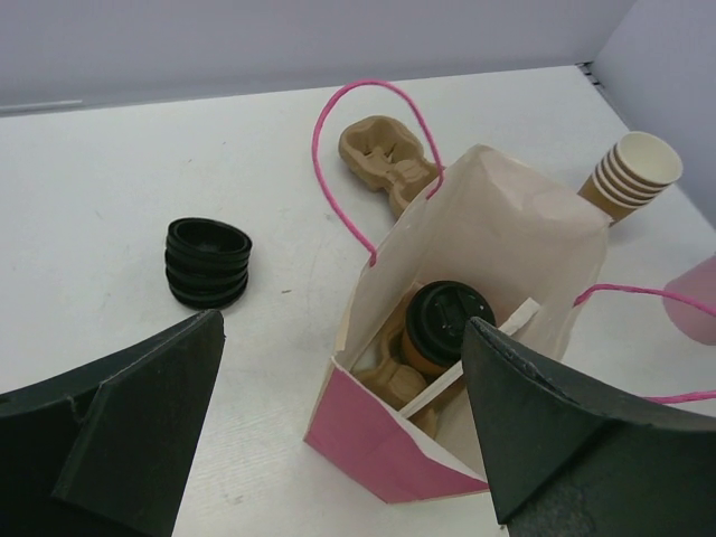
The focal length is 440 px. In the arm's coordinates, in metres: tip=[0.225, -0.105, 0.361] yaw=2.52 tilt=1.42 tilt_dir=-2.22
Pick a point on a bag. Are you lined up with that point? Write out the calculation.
Bag: pixel (500, 229)
Where the gripper would land, going straight down: (293, 460)
Gap right in the image ≈ 0.151 m
Gap up in the image ≈ 0.160 m
Image right, in the arm's axes = (cos(yaw), sin(yaw)) = (cos(2.52), sin(2.52)) = (-0.813, 0.582)
Image up, in the arm's axes = (-sin(yaw), cos(yaw)) = (-0.582, -0.813)
Move = gap right · image right + gap up · image up = 0.151 · (-0.813, 0.582) + 0.160 · (-0.582, -0.813) = (-0.216, -0.042) m
Goal = tip + move = (0.225, -0.105) + (-0.216, -0.042) = (0.009, -0.147) m
Distance to move = √((-0.216)² + (-0.042)²) = 0.220 m
Lined up (within 0.02 m)? 0.220 ≥ 0.02, so no
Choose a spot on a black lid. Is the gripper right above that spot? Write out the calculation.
Black lid: pixel (441, 308)
Where the gripper would land, going straight down: (293, 460)
Gap right in the image ≈ 0.124 m
Gap up in the image ≈ 0.124 m
Image right, in the arm's axes = (cos(yaw), sin(yaw)) = (cos(2.52), sin(2.52)) = (-0.813, 0.582)
Image up, in the arm's axes = (-sin(yaw), cos(yaw)) = (-0.582, -0.813)
Move = gap right · image right + gap up · image up = 0.124 · (-0.813, 0.582) + 0.124 · (-0.582, -0.813) = (-0.173, -0.029) m
Goal = tip + move = (0.225, -0.105) + (-0.173, -0.029) = (0.052, -0.134) m
Distance to move = √((-0.173)² + (-0.029)²) = 0.175 m
Lined up (within 0.02 m)? 0.175 ≥ 0.02, so no
